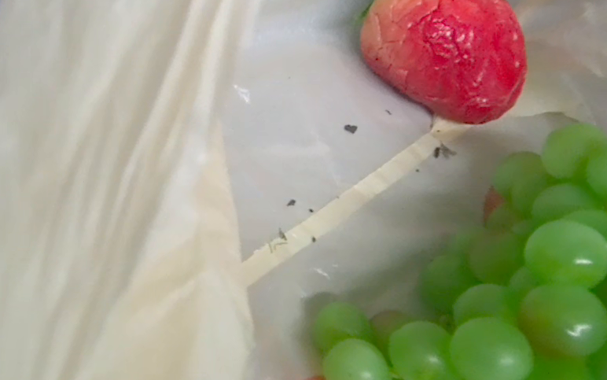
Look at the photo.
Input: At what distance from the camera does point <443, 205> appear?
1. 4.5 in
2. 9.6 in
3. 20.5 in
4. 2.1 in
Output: 2
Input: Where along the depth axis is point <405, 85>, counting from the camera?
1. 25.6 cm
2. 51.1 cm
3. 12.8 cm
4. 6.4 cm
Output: 1
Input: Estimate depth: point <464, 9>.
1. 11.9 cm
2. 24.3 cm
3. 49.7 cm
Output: 2
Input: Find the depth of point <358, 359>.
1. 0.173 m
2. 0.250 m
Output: 1
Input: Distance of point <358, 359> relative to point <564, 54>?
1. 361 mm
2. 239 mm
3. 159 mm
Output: 3
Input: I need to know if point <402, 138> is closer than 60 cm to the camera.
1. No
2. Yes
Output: 2
